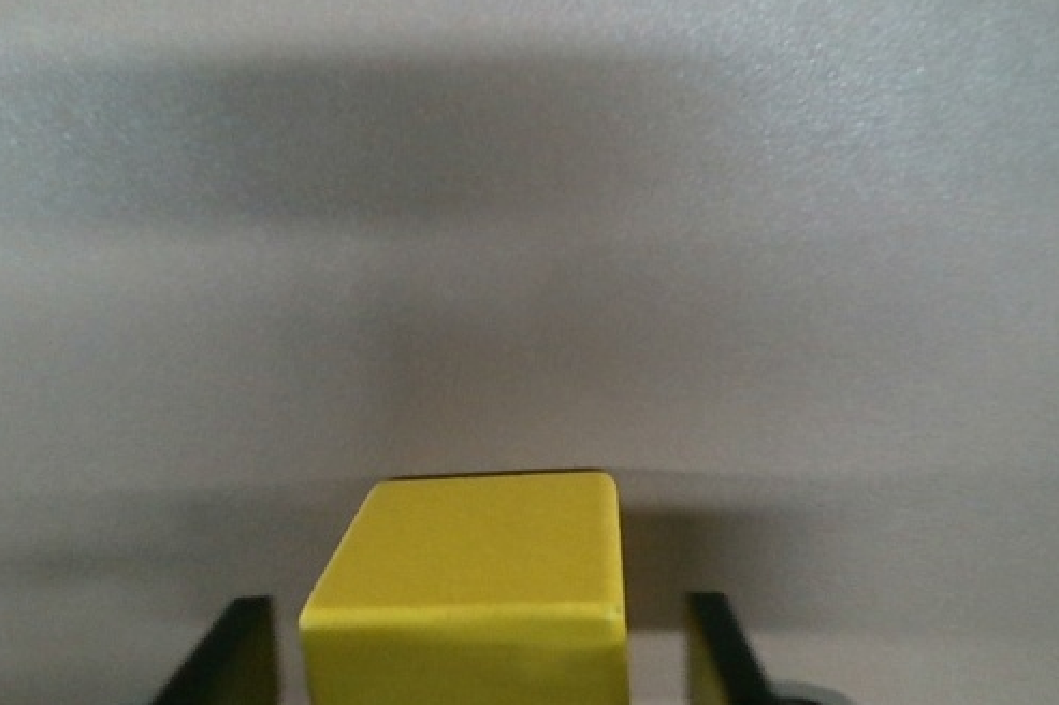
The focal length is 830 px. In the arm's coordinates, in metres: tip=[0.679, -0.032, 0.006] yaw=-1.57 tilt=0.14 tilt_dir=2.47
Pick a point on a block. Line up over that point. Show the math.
Block: pixel (467, 609)
Spot straight below the gripper: (481, 624)
Gap right in the picture ≈ 0.004 m
Gap up in the picture ≈ 0.026 m
Picture right, in the arm's axes = (cos(yaw), sin(yaw)) = (cos(-1.57), sin(-1.57)) = (0.001, -1.000)
Picture up, in the arm's axes = (-sin(yaw), cos(yaw)) = (1.000, 0.001)
Move = gap right × picture right + gap up × picture up = 0.004 × (0.001, -1.000) + 0.026 × (1.000, 0.001) = (0.026, -0.004) m
New position = tip + move = (0.679, -0.032) + (0.026, -0.004) = (0.705, -0.036) m
Distance to move = √(0.026² + (-0.004)²) = 0.026 m
Lined up before moving (within 0.02 m)? 0.026 ≥ 0.02, so no
